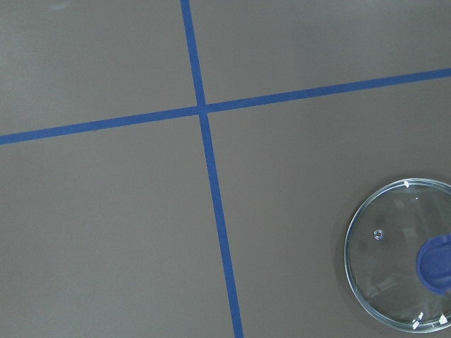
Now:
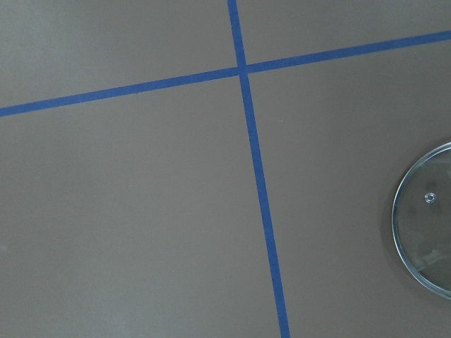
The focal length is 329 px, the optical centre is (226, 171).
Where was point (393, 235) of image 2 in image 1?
[345, 267]
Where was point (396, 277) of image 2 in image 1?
[348, 308]
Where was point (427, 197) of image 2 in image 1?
[376, 234]
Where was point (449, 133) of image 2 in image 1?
[395, 171]
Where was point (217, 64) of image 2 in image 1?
[177, 103]
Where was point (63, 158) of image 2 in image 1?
[16, 196]
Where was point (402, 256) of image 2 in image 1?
[352, 286]
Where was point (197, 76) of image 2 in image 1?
[156, 115]
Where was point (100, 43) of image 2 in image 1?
[57, 79]
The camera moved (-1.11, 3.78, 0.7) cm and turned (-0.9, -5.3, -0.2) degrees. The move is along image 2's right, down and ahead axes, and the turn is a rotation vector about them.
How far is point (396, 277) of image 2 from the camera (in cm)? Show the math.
Same point in image 1: (348, 308)
Lens distortion: small
With the camera's turn undone = (348, 308) rotated by (0.9, 5.3, 0.2) degrees = (383, 308)
Disparity in y = 308 - 277 = 31 px
Pixels from centre = 308 - 171 = 137 px
Depth = (focal length · move down - pixels from centre · move ahead) / disparity = (329 · 3.78 - 137 · 0.7) / 31 = (1243.62 - 95.9) / 31 = 1147.72 / 31 = 37.0 cm
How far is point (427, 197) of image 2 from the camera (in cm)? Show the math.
Same point in image 1: (376, 234)
Lens distortion: small
With the camera's turn undone = (376, 234) rotated by (0.9, 5.3, 0.2) degrees = (414, 232)
Disparity in y = 232 - 197 = 35 px
Pixels from centre = 232 - 171 = 61 px
Depth = (focal length · move down - pixels from centre · move ahead) / disparity = (329 · 3.78 - 61 · 0.7) / 35 = (1243.62 - 42.7) / 35 = 1200.92 / 35 = 34.3 cm
